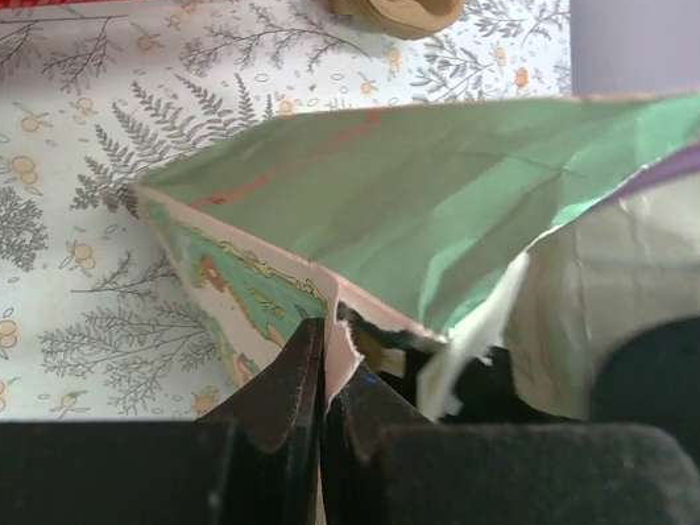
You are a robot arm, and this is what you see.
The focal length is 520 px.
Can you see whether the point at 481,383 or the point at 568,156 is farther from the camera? The point at 481,383.
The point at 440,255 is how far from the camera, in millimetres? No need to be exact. 124 mm.
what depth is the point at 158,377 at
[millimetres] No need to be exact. 346 mm.
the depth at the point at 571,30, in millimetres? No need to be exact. 615 mm.
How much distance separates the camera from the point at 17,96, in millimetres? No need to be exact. 289 mm.
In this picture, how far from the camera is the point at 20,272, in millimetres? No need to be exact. 295 mm.
